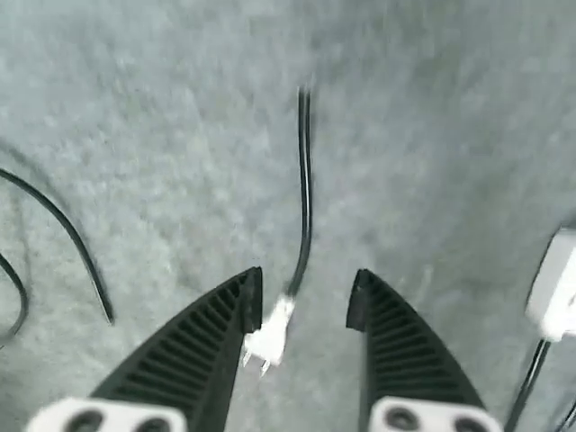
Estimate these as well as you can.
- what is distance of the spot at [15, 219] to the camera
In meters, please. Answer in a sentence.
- Its depth is about 0.229 metres.
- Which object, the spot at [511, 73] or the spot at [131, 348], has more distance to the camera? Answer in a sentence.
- I'd go with the spot at [131, 348].
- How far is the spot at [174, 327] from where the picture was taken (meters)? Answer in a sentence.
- It's about 0.097 metres away.
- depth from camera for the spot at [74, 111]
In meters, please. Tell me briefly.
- About 0.211 metres.
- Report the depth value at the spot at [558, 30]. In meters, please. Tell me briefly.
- Roughly 0.189 metres from the viewpoint.
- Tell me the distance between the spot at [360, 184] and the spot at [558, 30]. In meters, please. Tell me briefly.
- About 0.116 metres, straight-line.
